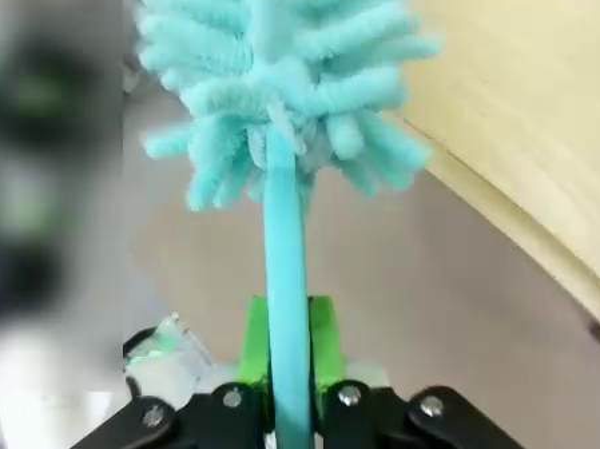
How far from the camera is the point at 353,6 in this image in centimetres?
12.6

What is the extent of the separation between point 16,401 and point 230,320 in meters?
0.332

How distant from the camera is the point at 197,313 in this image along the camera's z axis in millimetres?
730

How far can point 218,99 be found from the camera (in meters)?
0.122

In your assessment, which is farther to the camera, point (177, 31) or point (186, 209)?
point (186, 209)

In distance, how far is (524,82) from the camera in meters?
0.253

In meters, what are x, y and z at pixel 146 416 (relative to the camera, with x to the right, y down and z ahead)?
(-0.033, 0.042, 0.096)

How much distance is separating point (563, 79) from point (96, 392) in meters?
0.698

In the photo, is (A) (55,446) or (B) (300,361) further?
(A) (55,446)

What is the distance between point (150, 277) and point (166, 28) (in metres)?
0.701

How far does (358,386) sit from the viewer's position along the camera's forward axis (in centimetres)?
10.4

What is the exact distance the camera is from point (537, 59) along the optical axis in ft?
0.822

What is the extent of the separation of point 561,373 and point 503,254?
165 mm

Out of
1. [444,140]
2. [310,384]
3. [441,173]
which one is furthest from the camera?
[441,173]

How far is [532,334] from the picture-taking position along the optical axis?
0.526 meters

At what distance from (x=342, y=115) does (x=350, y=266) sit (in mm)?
518

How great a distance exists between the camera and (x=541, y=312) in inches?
20.72

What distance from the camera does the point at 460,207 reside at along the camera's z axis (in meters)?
0.589

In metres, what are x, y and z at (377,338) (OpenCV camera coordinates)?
(0.101, 0.147, 0.609)

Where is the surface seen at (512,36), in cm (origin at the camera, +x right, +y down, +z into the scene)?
(13.0, -11.2, 25.9)

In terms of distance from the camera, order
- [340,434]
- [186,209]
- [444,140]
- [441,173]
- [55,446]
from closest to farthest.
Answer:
[340,434]
[444,140]
[441,173]
[55,446]
[186,209]

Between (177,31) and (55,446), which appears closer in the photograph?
(177,31)

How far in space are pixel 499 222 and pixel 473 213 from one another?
6.48 inches
